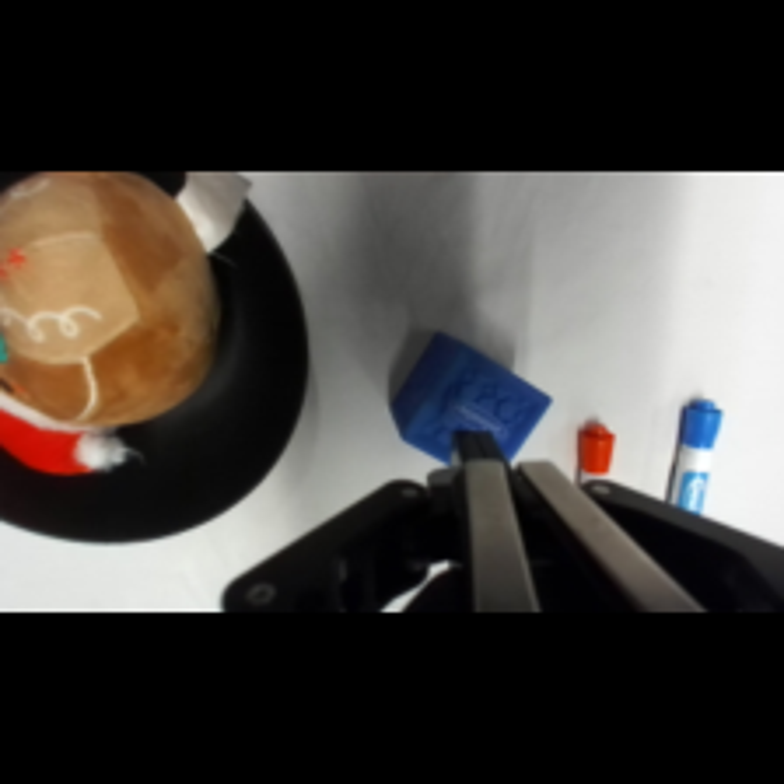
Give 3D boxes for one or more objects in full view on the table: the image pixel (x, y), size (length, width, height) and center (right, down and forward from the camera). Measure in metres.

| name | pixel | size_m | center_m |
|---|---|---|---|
| blue cube | [453, 386] | [0.060, 0.055, 0.052] | [0.037, 0.006, 0.233] |

